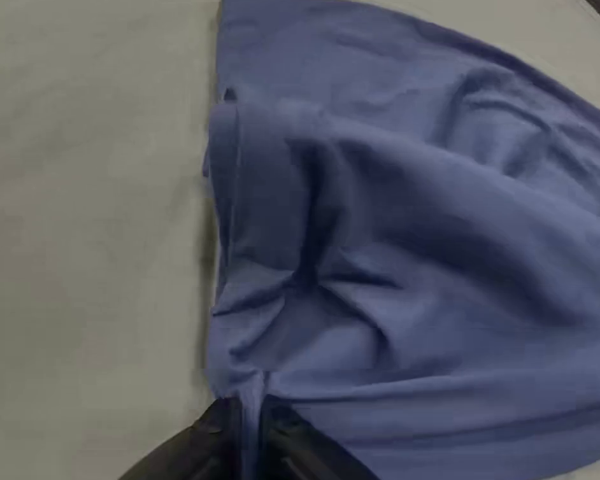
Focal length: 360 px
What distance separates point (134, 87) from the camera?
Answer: 16 cm.
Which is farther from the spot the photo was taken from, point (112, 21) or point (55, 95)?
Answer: Point (112, 21).
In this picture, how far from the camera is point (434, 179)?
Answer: 14 cm.
